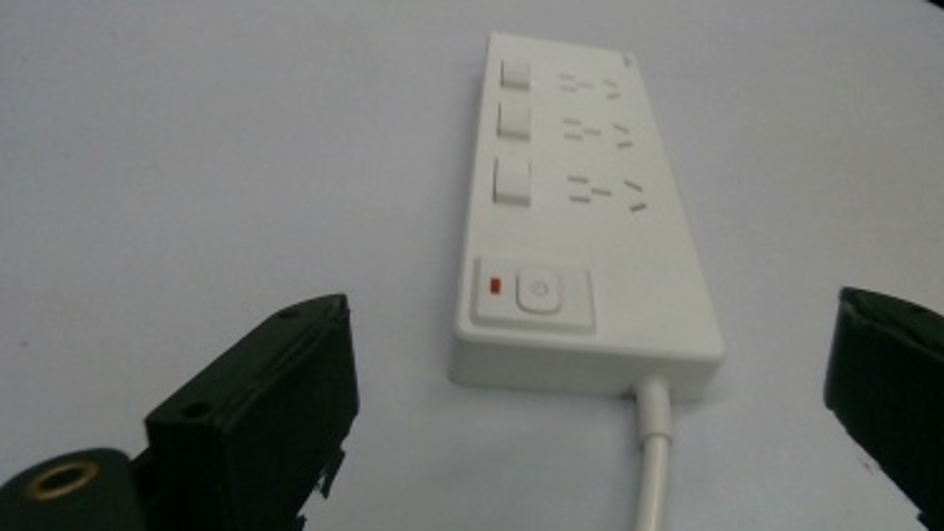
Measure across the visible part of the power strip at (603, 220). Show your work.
Physical size ≈ 8.3 cm
Opposite edges: (470, 207), (688, 229)
Apparent size = √((688 − 470)² + (229 − 207)²) = 219 px
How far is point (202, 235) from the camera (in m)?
0.198
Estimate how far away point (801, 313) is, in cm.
22.2
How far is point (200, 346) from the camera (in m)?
0.167
